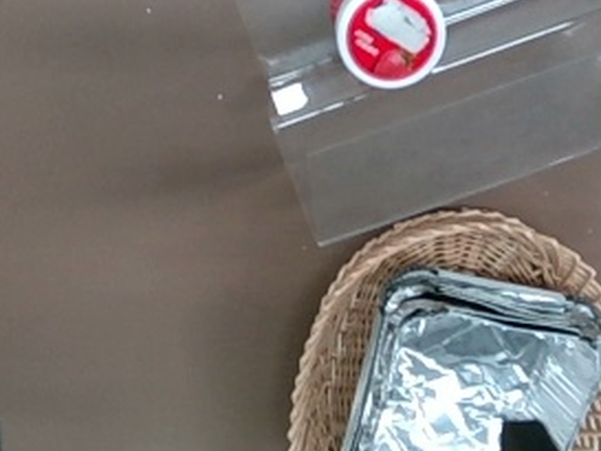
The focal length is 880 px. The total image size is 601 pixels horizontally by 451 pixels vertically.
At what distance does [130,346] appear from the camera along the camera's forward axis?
67.3 cm

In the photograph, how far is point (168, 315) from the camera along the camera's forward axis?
2.181 feet

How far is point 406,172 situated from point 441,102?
102 mm

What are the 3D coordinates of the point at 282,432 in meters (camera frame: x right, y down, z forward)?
(-0.014, 0.162, 0.712)

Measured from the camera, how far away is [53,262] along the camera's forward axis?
644 millimetres

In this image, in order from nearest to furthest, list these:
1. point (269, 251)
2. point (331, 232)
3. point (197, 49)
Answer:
point (331, 232) < point (197, 49) < point (269, 251)

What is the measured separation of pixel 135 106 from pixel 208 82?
0.05 meters

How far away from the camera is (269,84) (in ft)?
1.94

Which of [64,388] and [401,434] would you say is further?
[64,388]

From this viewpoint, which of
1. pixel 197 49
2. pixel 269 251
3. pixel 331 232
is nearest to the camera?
pixel 331 232

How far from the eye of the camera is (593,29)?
0.57 metres

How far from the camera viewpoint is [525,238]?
621mm

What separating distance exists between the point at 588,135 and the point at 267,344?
0.30 meters

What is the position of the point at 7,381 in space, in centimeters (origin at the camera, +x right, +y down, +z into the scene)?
(-22.1, 11.7, 68.3)

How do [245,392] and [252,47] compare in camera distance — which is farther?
[245,392]

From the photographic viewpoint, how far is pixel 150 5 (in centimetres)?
57.0

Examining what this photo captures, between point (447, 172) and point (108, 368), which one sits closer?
point (447, 172)

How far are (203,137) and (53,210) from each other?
121 millimetres

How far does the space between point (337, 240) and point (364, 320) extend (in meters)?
0.11

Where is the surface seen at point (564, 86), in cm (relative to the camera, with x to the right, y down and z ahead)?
(15.2, -8.0, 49.4)

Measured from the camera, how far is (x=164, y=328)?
0.67 m

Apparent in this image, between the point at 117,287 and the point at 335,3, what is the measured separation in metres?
0.29

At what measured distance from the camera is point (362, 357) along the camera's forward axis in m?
0.66
